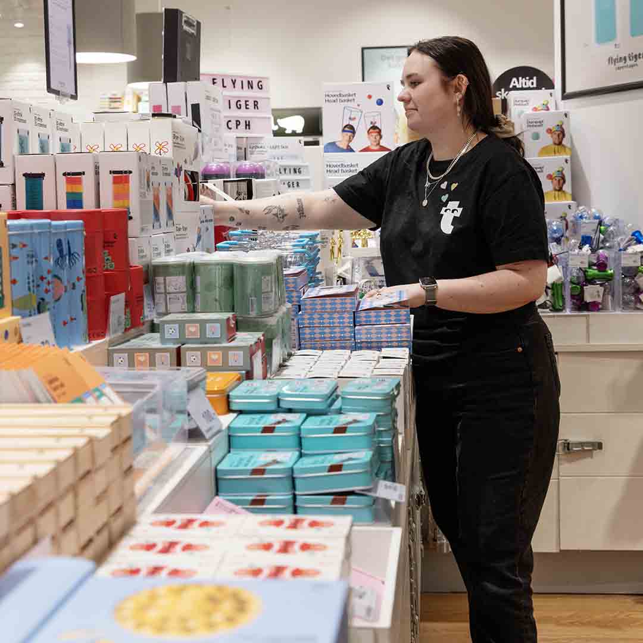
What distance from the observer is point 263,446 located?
2.05 meters

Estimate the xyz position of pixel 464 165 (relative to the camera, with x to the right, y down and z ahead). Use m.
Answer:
(0.41, -0.44, 2.66)

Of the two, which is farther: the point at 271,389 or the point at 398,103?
the point at 398,103

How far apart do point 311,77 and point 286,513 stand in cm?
1055

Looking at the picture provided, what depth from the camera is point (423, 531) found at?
4.08 metres

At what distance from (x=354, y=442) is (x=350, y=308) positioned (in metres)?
1.25

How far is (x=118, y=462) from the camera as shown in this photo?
4.25 ft

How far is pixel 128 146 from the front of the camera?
3266 millimetres

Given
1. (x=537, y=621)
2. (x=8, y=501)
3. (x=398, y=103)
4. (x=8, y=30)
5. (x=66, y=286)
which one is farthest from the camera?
(x=8, y=30)

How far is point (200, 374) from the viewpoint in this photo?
6.56 ft

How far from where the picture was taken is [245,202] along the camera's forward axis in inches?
129

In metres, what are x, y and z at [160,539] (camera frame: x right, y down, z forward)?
(-0.21, 0.29, 1.24)

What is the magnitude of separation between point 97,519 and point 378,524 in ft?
2.60

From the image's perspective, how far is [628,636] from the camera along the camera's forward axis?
3688mm

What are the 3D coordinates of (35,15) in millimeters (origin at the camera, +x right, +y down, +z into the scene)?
(-3264, -3488, 10648)

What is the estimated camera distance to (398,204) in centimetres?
282

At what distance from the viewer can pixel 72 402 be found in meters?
1.48

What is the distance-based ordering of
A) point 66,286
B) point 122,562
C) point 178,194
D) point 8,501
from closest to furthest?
1. point 8,501
2. point 122,562
3. point 66,286
4. point 178,194

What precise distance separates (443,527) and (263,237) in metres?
1.53

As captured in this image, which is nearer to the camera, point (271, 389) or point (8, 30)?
point (271, 389)

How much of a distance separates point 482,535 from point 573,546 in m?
1.62

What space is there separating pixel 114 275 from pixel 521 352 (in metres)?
1.14
